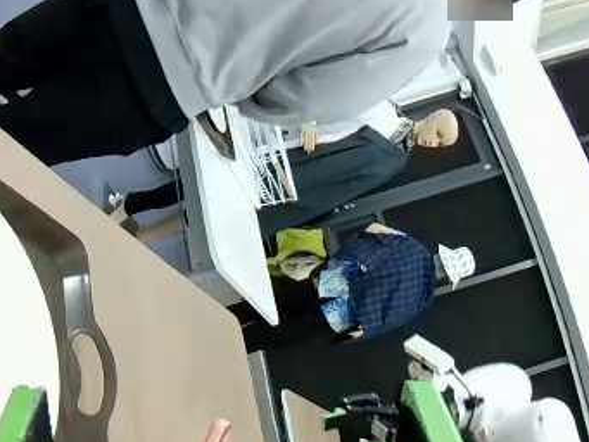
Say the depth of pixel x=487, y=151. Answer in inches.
Roughly 170 inches from the viewpoint.
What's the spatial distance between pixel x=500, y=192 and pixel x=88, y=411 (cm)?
Around 403 centimeters.
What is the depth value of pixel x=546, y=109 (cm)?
I'd say 406 centimeters.
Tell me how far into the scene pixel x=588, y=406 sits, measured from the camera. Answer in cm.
That's 355 centimeters.
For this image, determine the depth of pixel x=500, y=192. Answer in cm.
It's about 424 centimeters away.
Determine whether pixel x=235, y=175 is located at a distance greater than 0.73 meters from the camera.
Yes
